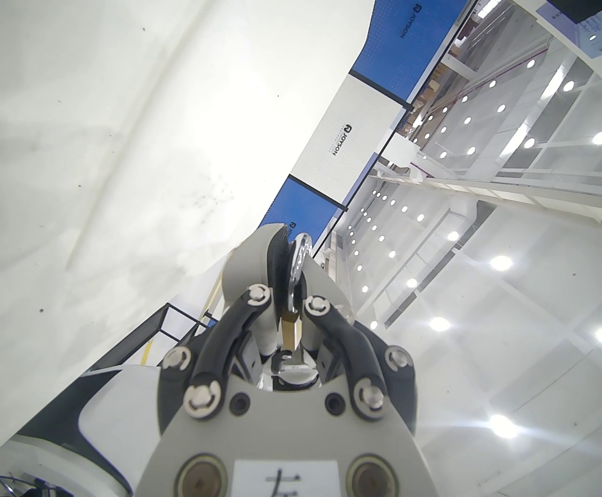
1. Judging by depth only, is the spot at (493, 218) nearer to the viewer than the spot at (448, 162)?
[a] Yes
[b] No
a
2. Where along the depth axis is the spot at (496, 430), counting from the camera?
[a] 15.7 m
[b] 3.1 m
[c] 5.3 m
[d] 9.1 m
c
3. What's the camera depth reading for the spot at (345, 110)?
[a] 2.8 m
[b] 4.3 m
a
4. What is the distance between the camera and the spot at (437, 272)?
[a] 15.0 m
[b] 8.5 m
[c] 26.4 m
b
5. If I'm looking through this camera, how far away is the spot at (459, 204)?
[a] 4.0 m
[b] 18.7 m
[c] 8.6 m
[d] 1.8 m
c
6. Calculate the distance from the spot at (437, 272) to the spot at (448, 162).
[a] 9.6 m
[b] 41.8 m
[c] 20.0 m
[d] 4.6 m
d
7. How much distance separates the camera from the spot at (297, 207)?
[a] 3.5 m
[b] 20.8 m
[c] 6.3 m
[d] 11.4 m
a
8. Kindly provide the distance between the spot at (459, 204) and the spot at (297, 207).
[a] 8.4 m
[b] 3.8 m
a
